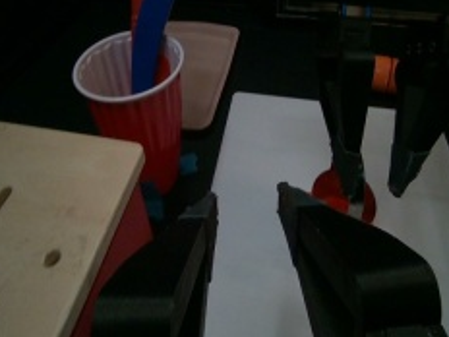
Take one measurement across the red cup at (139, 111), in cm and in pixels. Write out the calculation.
True size ≈ 7.7 cm
Edge pixels: (92, 110), (181, 113)
Size in pixels = sqrt((181 - 92)^2 + (113 - 110)^2) = 89 px
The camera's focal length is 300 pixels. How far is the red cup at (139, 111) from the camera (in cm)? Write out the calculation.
Depth = focal length * true size / size in pixels = 300 * 7.7 / 89 = 26.0 cm
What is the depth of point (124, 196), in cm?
18.7
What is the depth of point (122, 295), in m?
0.073
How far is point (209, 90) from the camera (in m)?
0.418
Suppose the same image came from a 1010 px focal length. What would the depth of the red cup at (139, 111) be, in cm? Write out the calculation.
Depth = focal length * true size / size in pixels = 1010 * 7.7 / 89 = 87.4 cm
